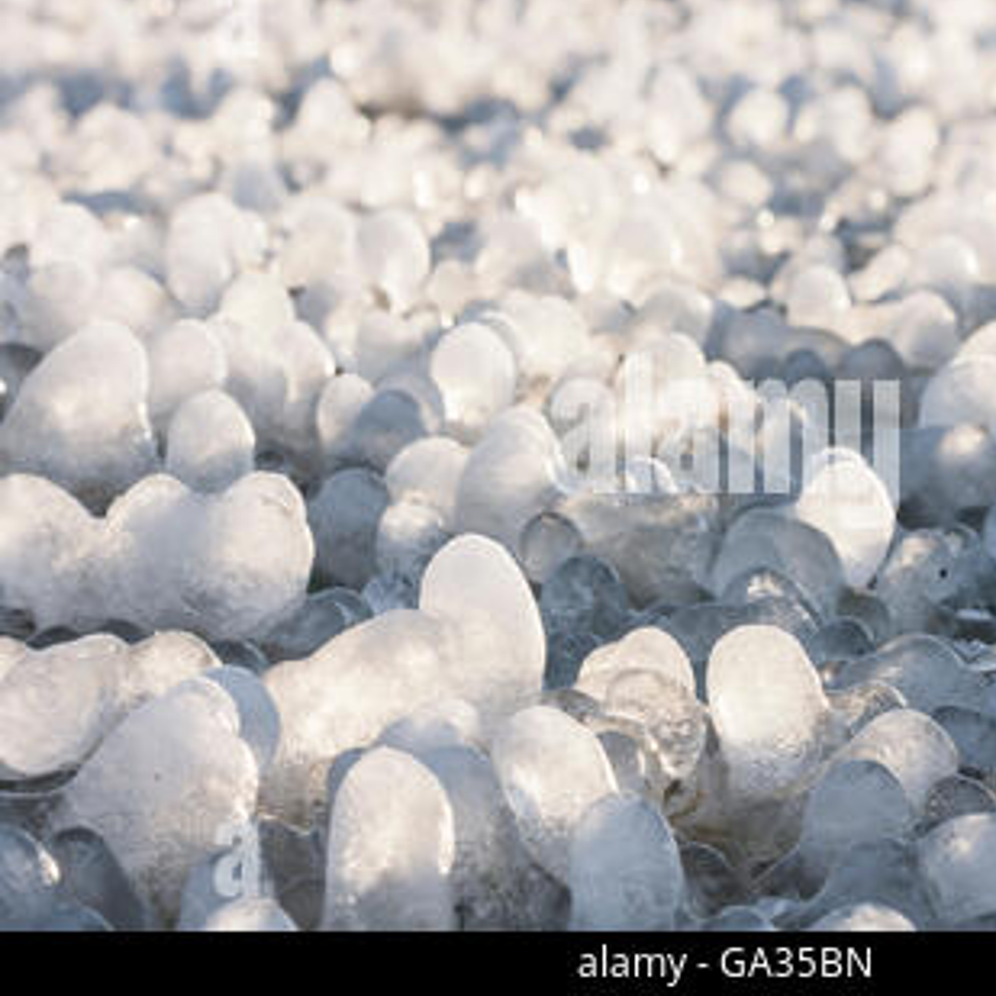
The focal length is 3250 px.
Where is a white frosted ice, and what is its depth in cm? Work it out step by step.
Location: (765, 710)
Edge pixels: (752, 626), (778, 794)
Size in pixels = √((778 - 752)² + (794 - 626)²) = 170 px
True size ≈ 4.3 cm
Distance from the camera = focal length × true size / size in pixels = 3250 × 4.3 / 170 = 82.2 cm
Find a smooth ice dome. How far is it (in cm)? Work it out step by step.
Location: (166, 788)
Edge pixels: (124, 865), (220, 691)
Size in pixels = √((220 - 124)² + (865 - 691)²) = 199 px
True size ≈ 4.7 cm
Distance from the camera = focal length × true size / size in pixels = 3250 × 4.7 / 199 = 76.8 cm
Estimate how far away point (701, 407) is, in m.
1.094
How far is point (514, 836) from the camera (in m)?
0.759
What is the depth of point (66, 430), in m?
1.015
